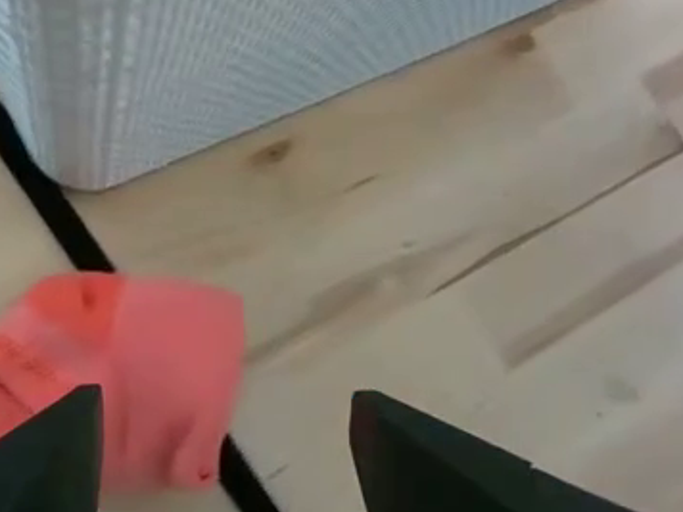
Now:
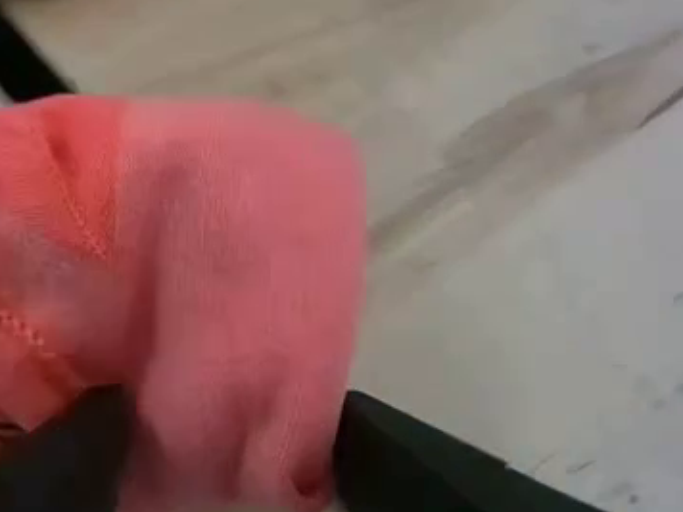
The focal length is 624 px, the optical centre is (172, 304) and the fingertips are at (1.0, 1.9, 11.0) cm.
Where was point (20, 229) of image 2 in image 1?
[61, 334]
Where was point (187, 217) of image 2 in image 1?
[146, 340]
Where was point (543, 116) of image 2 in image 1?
[372, 285]
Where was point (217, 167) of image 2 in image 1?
[166, 316]
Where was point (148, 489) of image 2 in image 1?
[124, 479]
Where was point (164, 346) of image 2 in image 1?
[130, 399]
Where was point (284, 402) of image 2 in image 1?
[192, 436]
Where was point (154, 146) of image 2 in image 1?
[135, 305]
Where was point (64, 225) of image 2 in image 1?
[83, 334]
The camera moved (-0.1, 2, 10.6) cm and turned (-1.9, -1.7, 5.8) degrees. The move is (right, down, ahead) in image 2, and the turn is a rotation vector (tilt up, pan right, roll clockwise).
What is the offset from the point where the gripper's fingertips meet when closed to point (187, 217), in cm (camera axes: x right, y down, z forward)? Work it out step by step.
In image 1: (146, 340)
Lens distortion: small
Corrected for the turn = (146, 340) rotated by (1.9, 1.7, -5.8) degrees = (167, 321)
Shift in y = 321 - 217 = 104 px
Pixels from centre = 321 - 304 = 17 px
Depth = (focal length * move down - pixels from centre * move ahead) / shift = (624 * 2 - 17 * 10.6) / 104 = (1248 - 180.2) / 104 = 1067.8 / 104 = 10.3 cm
Right of the camera = (x - centre x) * depth / focal length = (187 - 172) * 10.3 / 624 = 0.2 cm
Down from the camera = (y - centre y) * depth / focal length = (217 - 304) * 10.3 / 624 = -1.4 cm
From the fingertips = (right, down, depth) - fingertips = (0.2, -1.4, 10.3) - (1.0, 1.9, 11.0) = (-0.8, -3.3, -0.7) cm
Between the fingers? no
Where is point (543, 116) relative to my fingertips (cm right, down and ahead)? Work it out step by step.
In image 1: (372, 285)
Lens distortion: small
Corrected for the turn = (372, 285) rotated by (1.9, 1.7, -5.8) degrees = (389, 243)
Shift in x = 389 - 543 = -154 px
Pixels from centre = 389 - 172 = 217 px
Depth = (focal length * move right - pixels from centre * move ahead) / shift = (624 * (-0.1) - 217 * 10.6) / (-154) = (-62.4 - 2300.2) / (-154) = -2362.6 / (-154) = 15.3 cm
Right of the camera = (x - centre x) * depth / focal length = (543 - 172) * 15.3 / 624 = 9.1 cm
Down from the camera = (y - centre y) * depth / focal length = (116 - 304) * 15.3 / 624 = -4.6 cm
From the fingertips = (right, down, depth) - fingertips = (9.1, -4.6, 15.3) - (1.0, 1.9, 11.0) = (8.1, -6.5, 4.3) cm
Between the fingers? no
